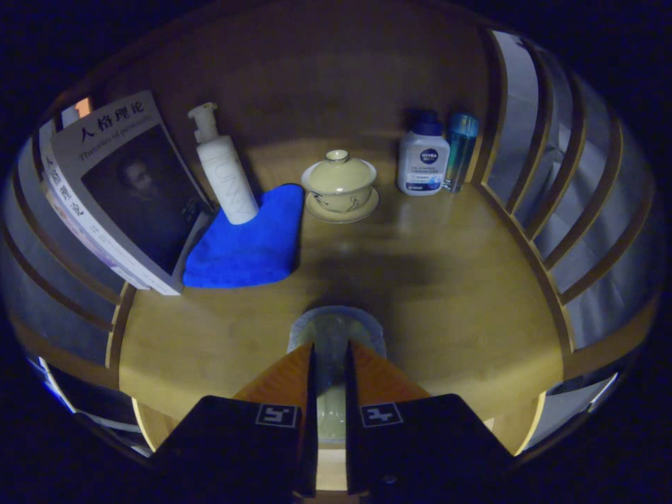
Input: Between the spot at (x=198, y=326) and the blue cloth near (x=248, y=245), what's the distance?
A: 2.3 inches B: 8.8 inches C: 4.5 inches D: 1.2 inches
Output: C
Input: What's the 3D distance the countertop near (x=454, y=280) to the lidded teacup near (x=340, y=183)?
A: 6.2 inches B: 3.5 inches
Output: A
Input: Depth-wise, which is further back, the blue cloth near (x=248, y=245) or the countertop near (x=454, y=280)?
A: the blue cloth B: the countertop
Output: A
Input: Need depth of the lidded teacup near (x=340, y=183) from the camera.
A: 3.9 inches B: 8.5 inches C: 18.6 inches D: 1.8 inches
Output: B
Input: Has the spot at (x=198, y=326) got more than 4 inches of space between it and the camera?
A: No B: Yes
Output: B
